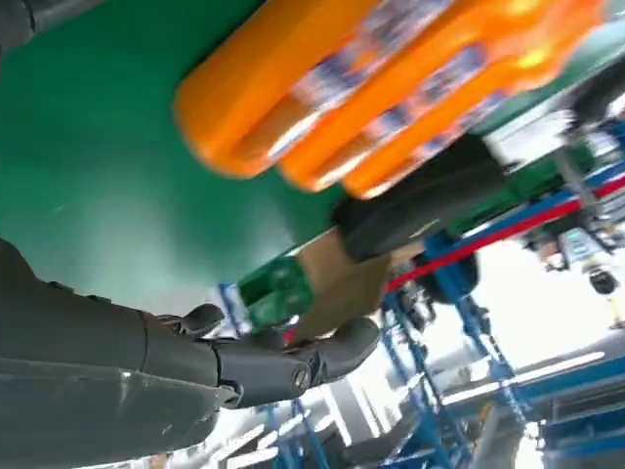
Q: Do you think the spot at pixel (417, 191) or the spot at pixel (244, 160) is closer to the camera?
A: spot at pixel (244, 160)
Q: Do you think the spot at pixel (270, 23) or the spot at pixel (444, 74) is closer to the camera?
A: spot at pixel (270, 23)
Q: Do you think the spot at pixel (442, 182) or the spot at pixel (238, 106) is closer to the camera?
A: spot at pixel (238, 106)
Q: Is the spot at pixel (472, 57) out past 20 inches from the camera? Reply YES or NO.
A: NO
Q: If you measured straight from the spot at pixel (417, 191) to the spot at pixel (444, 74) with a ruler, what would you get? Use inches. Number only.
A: 11.8
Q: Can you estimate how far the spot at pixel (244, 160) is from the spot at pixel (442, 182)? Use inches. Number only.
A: 16.1
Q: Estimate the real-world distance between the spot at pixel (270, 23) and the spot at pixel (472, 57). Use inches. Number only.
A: 6.6
